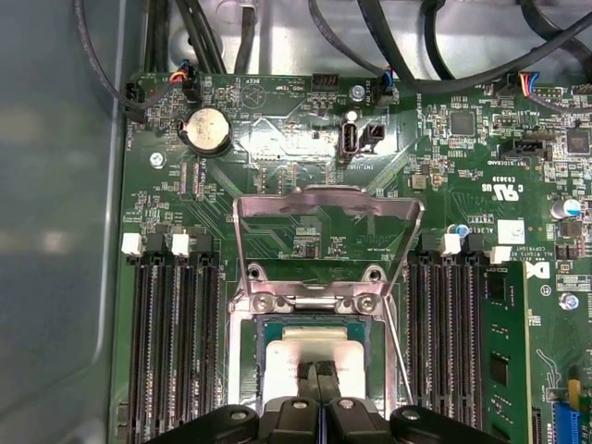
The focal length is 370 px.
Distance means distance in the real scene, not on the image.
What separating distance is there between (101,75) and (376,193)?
0.127 m

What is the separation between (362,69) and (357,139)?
43 millimetres

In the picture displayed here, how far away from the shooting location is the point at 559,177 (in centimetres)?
17.9

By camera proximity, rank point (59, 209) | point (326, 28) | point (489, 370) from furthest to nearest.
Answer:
point (326, 28)
point (489, 370)
point (59, 209)

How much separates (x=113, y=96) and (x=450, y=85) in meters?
0.158

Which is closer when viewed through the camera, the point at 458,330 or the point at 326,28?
the point at 458,330

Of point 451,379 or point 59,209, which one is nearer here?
point 59,209

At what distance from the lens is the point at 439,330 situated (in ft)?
0.550

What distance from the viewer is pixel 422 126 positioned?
0.179 metres

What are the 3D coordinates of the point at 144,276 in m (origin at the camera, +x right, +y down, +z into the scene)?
(-0.068, 0.022, 0.165)

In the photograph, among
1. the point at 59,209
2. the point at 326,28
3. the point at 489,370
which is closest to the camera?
the point at 59,209

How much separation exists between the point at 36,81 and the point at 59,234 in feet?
0.168

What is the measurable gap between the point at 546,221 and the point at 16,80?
0.723 feet

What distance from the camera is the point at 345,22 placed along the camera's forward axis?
19.7cm

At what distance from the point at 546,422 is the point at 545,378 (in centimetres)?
1.9

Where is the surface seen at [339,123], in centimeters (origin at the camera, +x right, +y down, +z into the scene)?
(2.1, -5.0, 17.8)

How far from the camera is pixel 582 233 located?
6.95 inches

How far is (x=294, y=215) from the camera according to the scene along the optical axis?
0.569 ft

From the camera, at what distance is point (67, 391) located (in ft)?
0.444

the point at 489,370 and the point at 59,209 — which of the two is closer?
the point at 59,209

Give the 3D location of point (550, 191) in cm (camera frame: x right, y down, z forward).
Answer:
(12.6, -1.7, 17.8)

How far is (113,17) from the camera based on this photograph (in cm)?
16.5

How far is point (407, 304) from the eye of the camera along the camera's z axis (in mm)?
170
